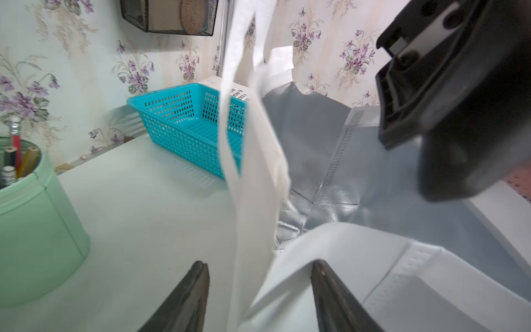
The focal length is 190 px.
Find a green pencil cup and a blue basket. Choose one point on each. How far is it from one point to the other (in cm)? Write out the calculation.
Green pencil cup: pixel (45, 242), depth ≈ 20.7 cm
Blue basket: pixel (177, 112), depth ≈ 57.0 cm
Difference across the image ≈ 23.0 cm
Depth difference = 57.0 − 20.7 = 36.3 cm
Total distance = √(difference across the image² + depth difference²) = √(23.0² + 36.3²) = 43.0 cm
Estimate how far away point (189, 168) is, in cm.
45.8
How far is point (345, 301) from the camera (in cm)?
6.6
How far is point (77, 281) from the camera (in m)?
0.249
